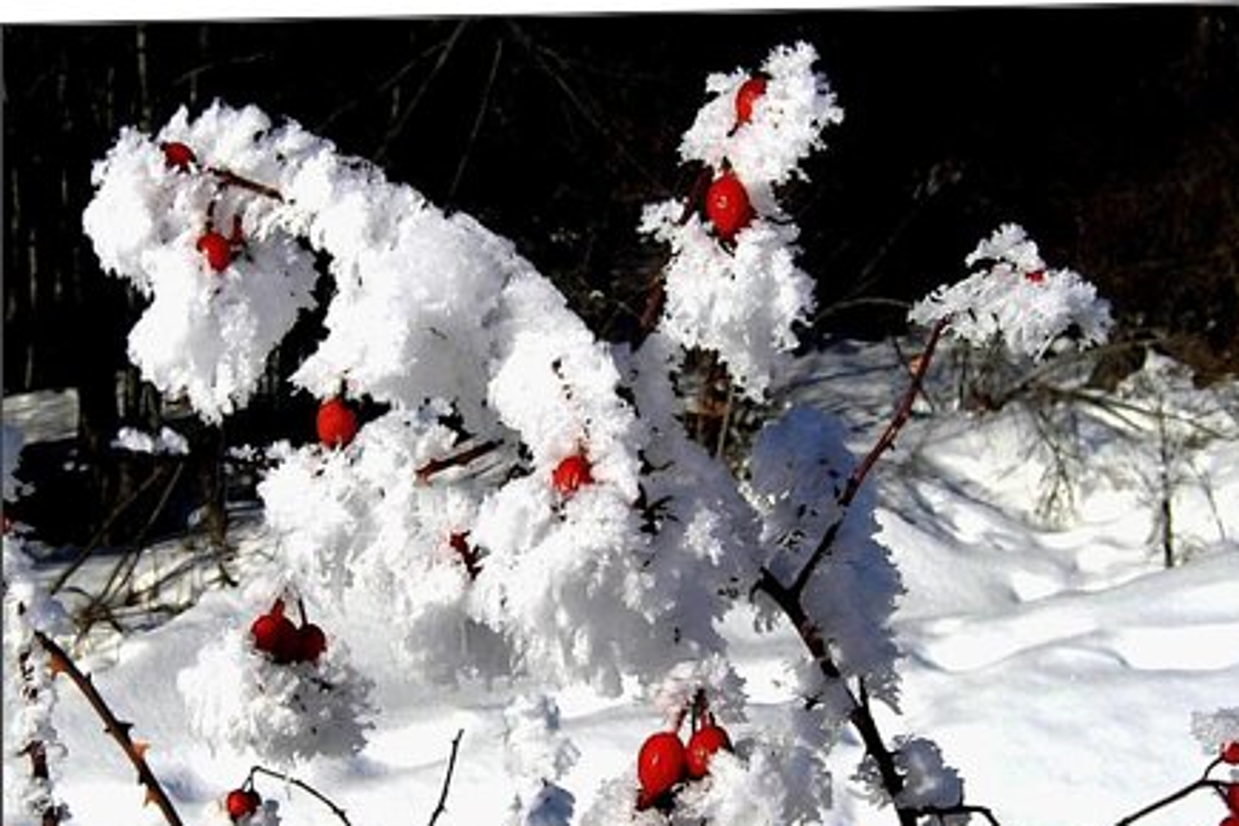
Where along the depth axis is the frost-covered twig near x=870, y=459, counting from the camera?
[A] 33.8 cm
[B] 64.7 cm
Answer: B
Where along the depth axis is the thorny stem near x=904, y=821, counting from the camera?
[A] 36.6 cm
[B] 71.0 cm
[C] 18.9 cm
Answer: B
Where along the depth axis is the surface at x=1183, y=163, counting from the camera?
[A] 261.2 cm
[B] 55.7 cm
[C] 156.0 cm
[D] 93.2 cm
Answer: D
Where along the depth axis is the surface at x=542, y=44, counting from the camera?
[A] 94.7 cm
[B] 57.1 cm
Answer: A
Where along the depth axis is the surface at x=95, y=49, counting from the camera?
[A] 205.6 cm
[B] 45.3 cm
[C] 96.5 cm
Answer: C
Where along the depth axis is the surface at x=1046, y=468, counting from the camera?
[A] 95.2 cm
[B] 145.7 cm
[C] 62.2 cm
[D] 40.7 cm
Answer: A
